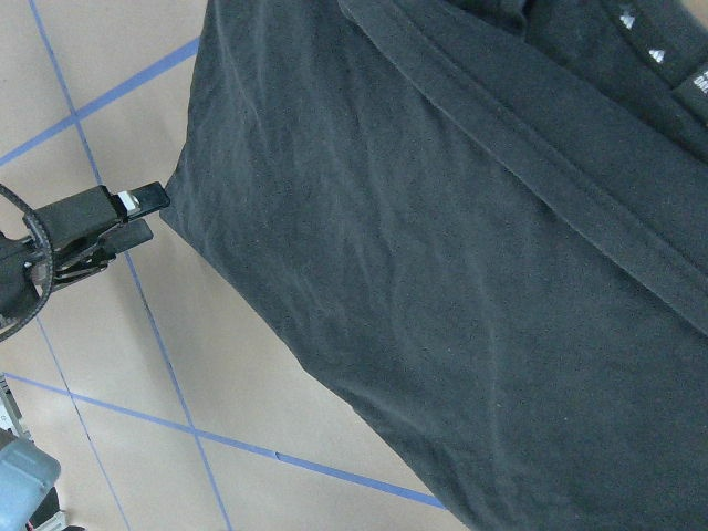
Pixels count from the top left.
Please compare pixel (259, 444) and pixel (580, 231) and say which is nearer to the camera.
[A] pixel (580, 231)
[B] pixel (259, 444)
A
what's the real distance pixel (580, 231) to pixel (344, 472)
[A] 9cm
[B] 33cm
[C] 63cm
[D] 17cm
B
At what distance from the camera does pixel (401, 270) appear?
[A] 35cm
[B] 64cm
A
